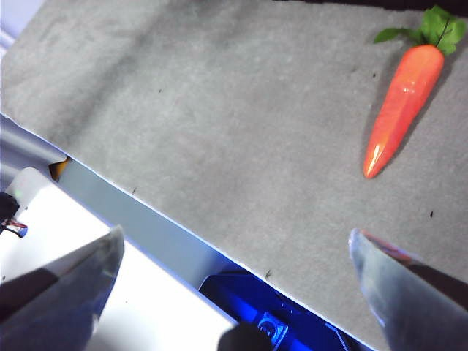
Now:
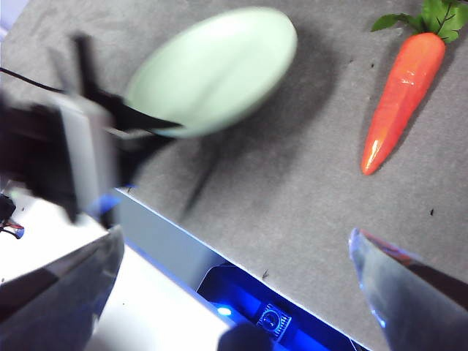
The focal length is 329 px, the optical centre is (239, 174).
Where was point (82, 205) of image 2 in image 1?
moved
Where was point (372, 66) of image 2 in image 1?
[374, 75]
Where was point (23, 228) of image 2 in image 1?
[26, 227]
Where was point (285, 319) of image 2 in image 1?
[282, 328]
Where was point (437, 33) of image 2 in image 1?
[436, 45]
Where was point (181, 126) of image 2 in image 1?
moved
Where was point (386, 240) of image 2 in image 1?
[387, 241]
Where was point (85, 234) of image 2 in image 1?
[89, 233]
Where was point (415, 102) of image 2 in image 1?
[415, 109]
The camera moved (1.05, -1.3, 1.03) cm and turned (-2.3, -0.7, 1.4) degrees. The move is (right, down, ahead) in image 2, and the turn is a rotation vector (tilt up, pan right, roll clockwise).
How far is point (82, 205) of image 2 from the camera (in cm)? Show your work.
In image 1: it moved, so can't triangulate
Depth: about 27.1 cm
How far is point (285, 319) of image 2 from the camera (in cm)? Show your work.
In image 1: (282, 328)
Lens distortion: small
Without the rotation = (282, 328) rotated by (2.3, 0.7, -1.4) degrees = (289, 311)
Shift in y = 311 - 319 = -8 px, too small to triangulate
Depth: about 89.5 cm
